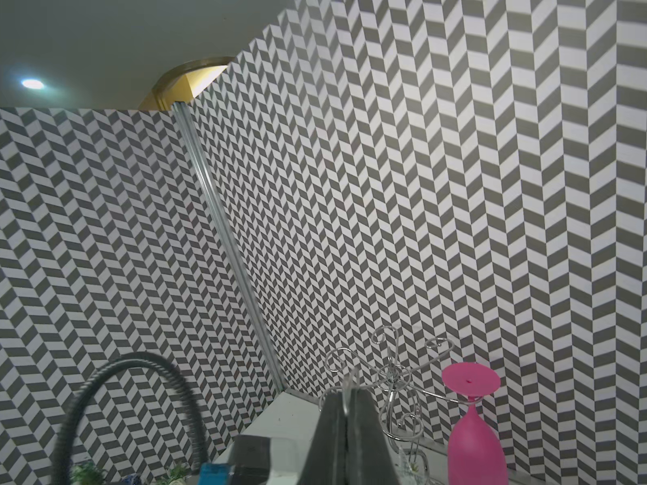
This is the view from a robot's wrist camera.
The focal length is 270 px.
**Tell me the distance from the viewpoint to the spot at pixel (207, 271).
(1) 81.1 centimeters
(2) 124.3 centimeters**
(1)

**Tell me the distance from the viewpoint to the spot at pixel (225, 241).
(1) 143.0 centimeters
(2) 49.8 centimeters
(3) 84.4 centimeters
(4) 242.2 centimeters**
(3)

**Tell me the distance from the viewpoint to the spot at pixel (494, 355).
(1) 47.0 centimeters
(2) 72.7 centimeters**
(1)

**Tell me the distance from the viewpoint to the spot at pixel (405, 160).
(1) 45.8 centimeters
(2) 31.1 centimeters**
(1)

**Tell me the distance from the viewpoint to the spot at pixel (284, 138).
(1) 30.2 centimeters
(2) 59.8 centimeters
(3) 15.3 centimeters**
(2)

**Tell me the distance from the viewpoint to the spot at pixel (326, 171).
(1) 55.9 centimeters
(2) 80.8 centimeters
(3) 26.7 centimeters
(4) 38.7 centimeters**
(1)

